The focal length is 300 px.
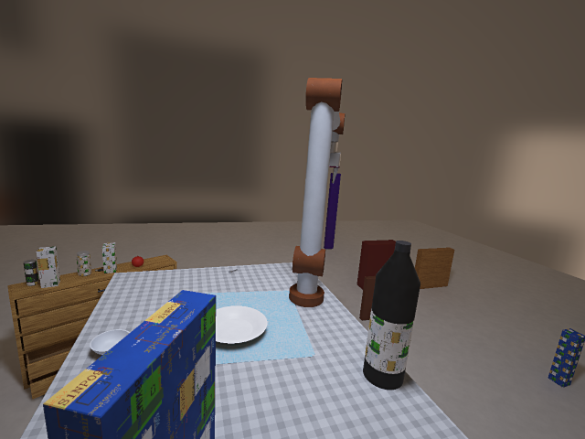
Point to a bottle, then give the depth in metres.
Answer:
(391, 319), 0.601 metres

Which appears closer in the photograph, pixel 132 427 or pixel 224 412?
pixel 132 427

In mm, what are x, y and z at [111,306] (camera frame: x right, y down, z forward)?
(-523, 253, 874)

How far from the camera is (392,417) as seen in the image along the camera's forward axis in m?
0.57

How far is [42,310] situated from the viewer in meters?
1.58

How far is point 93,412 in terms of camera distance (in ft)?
0.78

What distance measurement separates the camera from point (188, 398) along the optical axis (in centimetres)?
38.0

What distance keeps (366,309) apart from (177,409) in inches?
90.25

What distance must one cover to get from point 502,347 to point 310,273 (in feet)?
7.04

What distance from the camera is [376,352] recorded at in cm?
63.1

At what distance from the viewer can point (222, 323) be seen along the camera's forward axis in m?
0.82

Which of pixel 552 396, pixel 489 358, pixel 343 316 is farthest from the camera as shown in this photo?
pixel 489 358

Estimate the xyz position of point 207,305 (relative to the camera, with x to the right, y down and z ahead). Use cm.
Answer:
(-11.4, 11.7, 40.8)

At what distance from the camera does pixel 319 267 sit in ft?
3.01

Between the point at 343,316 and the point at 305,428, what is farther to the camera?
the point at 343,316

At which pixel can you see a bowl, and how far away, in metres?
[107, 340], 0.716 metres

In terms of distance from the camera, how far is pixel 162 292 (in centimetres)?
97.8

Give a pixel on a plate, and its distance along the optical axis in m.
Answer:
(239, 324), 0.823 m

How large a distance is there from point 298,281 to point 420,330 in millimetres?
1876

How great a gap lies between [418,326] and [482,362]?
485mm
